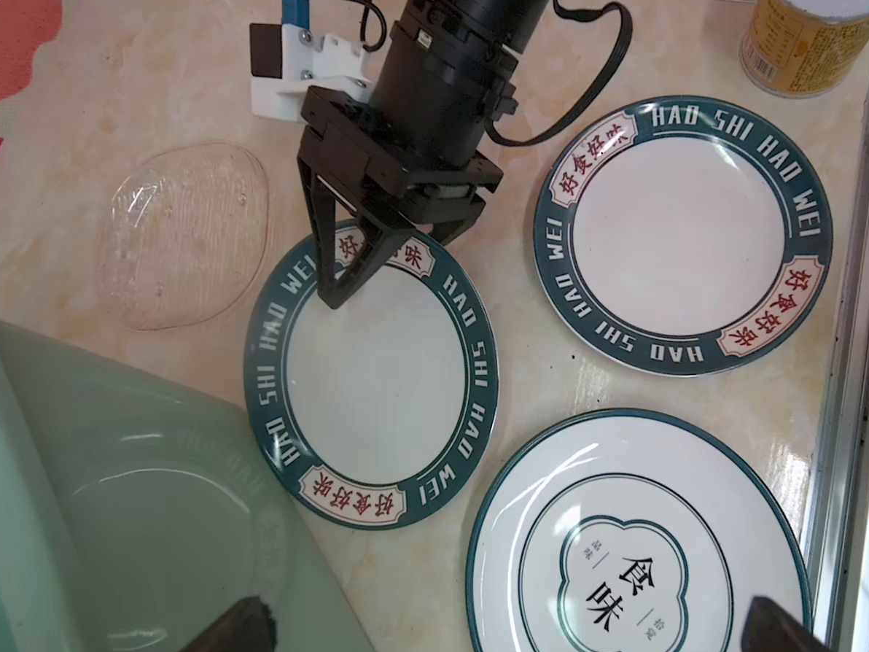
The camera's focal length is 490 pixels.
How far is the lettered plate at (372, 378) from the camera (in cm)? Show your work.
Physical size ≈ 17.5 cm
Edge pixels: (244, 384), (497, 381)
Size in the image = sqrt((497 - 244)^2 + (384 - 381)^2) = 253 px
Depth = focal length * physical size / size in the image = 490 * 17.5 / 253 = 33.9 cm
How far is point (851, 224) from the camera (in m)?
0.311
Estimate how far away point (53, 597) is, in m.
0.135
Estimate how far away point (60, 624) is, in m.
0.133
